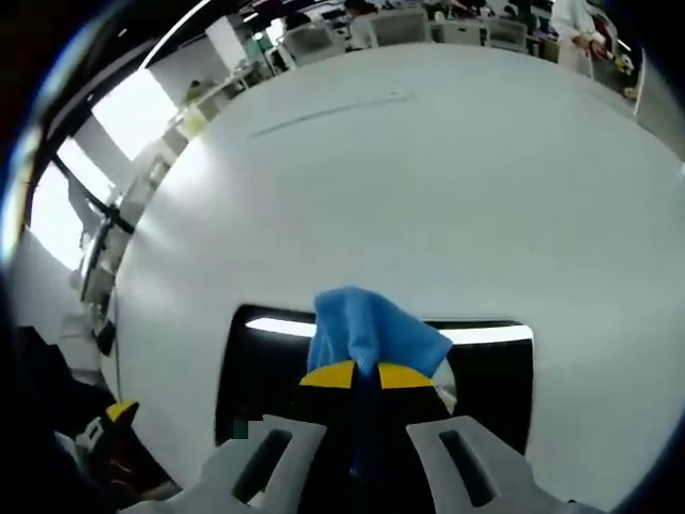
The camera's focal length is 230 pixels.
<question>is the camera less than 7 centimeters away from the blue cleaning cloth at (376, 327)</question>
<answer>no</answer>
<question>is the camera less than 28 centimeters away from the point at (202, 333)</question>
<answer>yes</answer>
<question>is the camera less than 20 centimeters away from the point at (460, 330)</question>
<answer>yes</answer>
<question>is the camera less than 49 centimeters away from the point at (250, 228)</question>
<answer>yes</answer>
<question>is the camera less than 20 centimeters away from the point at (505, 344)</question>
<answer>yes</answer>
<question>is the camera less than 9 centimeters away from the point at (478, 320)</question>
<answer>no</answer>
